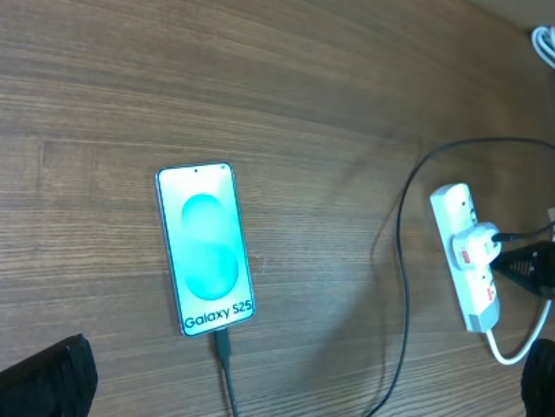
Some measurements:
From the camera's point of view, which is nearer: pixel (395, 92) or pixel (111, 221)?
A: pixel (395, 92) B: pixel (111, 221)
B: pixel (111, 221)
Determine the additional camera distance of pixel (352, 205) over pixel (37, 120).
A: 15 cm B: 10 cm
A: 15 cm
Estimate, in the real 3D scene, the distance from pixel (395, 92) to pixel (352, 205).
A: 9 cm B: 3 cm C: 16 cm D: 5 cm
C: 16 cm
Which has the larger distance to the camera, pixel (362, 8) or pixel (502, 410)?
A: pixel (502, 410) B: pixel (362, 8)
A: pixel (502, 410)
